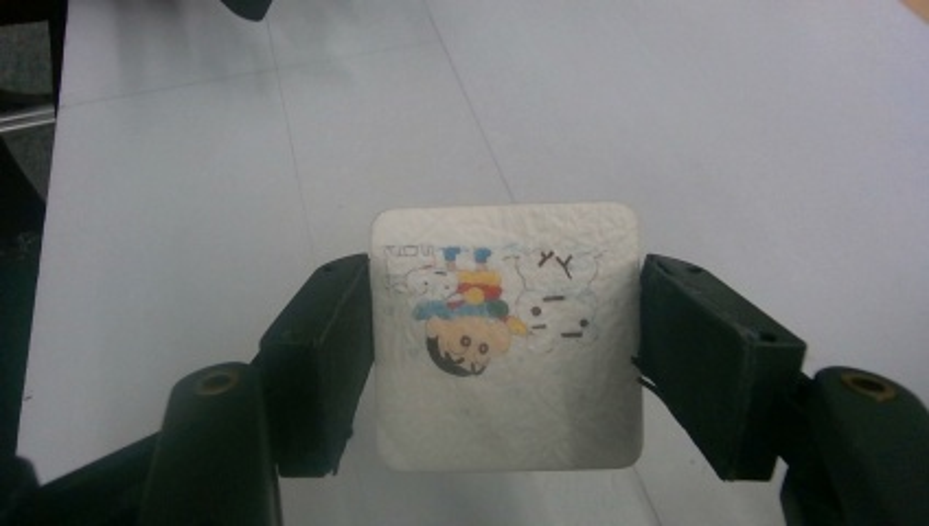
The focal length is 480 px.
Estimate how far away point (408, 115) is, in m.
0.24
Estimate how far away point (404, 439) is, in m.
0.09
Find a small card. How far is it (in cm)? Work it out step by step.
Location: (505, 281)
Endpoints: (504, 207), (508, 470)
Size in the image = sqrt((508 - 504)**2 + (470 - 207)**2) = 263 px
Real size ~ 4.8 cm
Depth = focal length * real size / size in the image = 480 * 4.8 / 263 = 8.8 cm
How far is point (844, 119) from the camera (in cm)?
25.2
